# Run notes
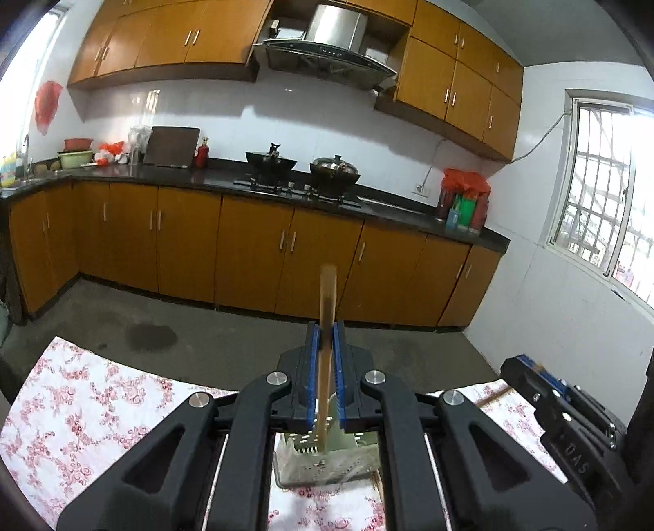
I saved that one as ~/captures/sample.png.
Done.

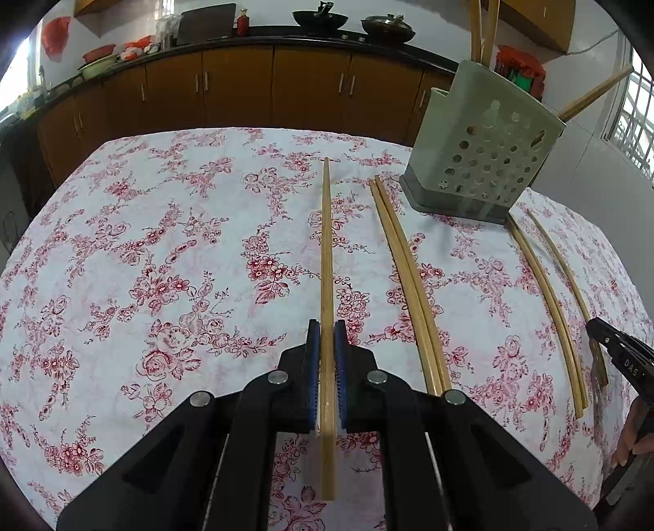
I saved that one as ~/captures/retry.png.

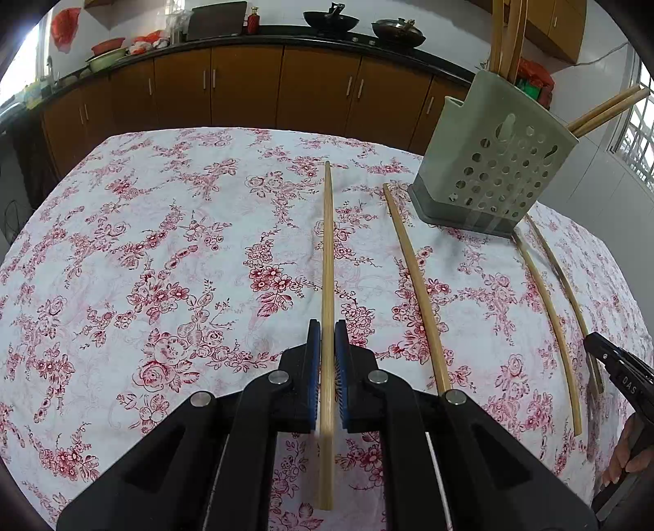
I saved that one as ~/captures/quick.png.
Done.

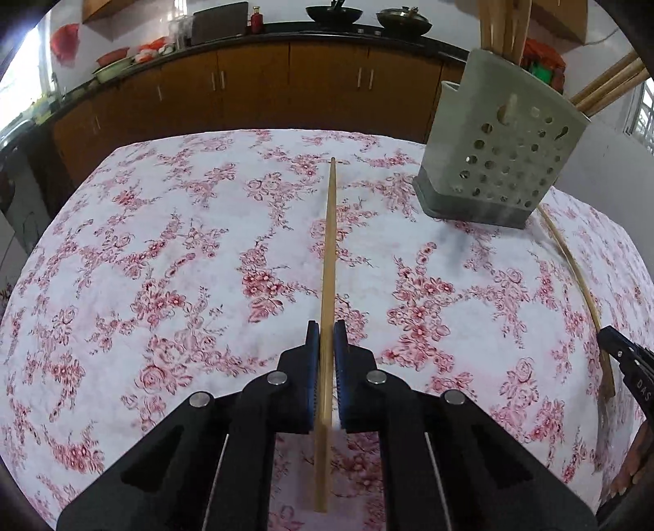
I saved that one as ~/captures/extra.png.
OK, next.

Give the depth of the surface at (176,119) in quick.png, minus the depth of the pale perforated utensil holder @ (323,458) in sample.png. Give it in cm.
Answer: 93 cm
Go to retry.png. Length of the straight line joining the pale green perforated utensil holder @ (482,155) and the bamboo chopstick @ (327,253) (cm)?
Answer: 16 cm
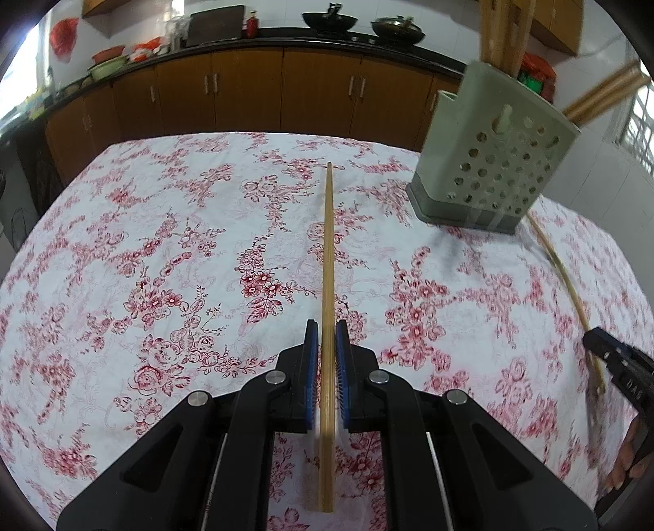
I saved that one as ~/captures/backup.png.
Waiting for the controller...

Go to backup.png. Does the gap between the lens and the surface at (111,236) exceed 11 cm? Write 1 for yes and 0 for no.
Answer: 1
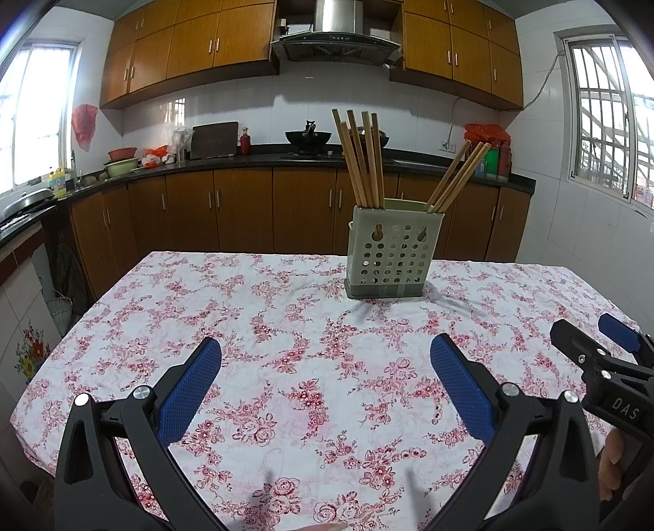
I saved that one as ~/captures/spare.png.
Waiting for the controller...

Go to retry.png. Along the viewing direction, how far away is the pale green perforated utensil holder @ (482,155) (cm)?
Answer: 17 cm
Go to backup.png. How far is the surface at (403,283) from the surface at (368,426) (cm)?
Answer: 11 cm
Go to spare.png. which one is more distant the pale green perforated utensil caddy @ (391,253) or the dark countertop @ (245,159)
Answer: The dark countertop
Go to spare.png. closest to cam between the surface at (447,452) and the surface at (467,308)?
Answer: The surface at (447,452)
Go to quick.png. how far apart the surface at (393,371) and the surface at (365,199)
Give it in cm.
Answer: 15 cm
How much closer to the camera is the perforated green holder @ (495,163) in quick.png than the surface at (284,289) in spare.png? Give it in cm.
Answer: 24 cm
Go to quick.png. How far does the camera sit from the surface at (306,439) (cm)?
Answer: 10 cm
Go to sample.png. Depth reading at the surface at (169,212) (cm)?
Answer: 114 cm
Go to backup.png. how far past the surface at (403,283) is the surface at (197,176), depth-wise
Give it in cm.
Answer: 5 cm
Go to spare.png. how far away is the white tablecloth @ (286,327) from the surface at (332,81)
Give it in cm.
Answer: 201 cm
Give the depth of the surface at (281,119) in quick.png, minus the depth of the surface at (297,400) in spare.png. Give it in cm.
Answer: 96 cm
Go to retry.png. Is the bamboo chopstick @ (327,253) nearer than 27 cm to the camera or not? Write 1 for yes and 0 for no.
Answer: 1
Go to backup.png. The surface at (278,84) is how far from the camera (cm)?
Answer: 102 cm
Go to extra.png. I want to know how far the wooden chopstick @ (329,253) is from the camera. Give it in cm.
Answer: 15 cm
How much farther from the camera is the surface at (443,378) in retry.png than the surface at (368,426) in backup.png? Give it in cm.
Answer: 5 cm
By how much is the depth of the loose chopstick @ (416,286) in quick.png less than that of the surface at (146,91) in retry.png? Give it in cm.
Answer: 74 cm
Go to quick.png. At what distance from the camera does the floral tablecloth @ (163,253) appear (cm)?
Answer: 14 cm
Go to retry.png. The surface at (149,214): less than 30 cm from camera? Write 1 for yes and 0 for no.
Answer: 1
